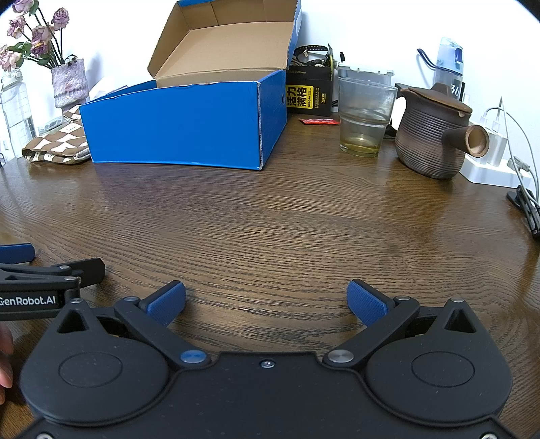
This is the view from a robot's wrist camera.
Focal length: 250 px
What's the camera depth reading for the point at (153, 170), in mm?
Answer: 302 mm
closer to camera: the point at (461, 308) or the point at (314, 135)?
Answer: The point at (461, 308)
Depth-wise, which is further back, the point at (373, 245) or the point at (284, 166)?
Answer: The point at (284, 166)
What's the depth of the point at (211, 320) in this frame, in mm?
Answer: 140 mm
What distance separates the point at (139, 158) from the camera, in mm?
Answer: 316 mm
